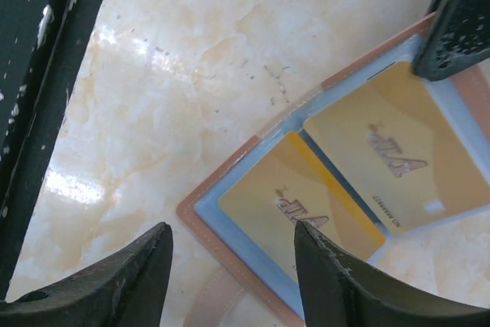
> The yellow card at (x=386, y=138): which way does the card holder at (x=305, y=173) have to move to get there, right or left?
right
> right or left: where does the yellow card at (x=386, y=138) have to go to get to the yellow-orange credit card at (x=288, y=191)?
left
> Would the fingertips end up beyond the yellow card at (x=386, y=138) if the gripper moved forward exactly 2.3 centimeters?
nope
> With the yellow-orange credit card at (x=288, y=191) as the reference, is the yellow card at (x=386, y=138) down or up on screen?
up
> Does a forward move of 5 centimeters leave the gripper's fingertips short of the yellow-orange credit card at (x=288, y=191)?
nope
